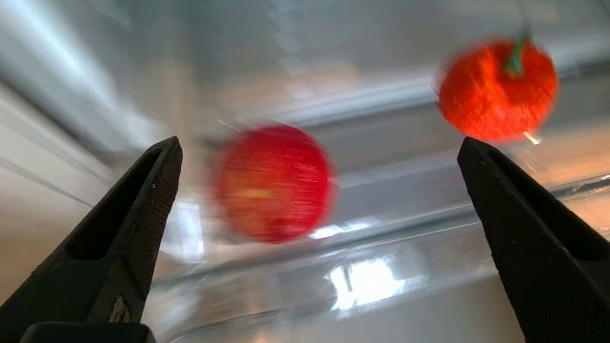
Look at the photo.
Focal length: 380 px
1. Which has the larger depth value, point (476, 25) or point (469, 75)?
Point (476, 25).
2. From where this photo was taken, how far away is point (482, 15)? [mm]
333 millimeters.
3. Camera distance of point (300, 192)? [mm]
211 millimeters.
4. Estimate the camera's range to point (581, 101). [mm]
370 millimeters.
